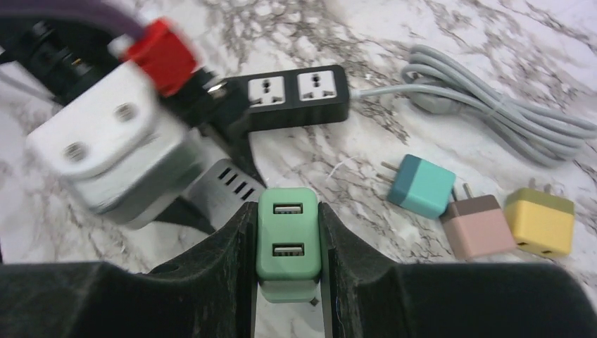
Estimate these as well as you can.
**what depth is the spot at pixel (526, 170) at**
It's roughly 28.1 centimeters from the lens.

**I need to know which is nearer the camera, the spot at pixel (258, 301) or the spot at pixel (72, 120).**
Closer: the spot at pixel (72, 120)

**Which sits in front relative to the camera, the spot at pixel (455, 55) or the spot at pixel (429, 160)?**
The spot at pixel (429, 160), by the look of it.

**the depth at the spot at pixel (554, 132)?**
Close to 25.6 centimeters.

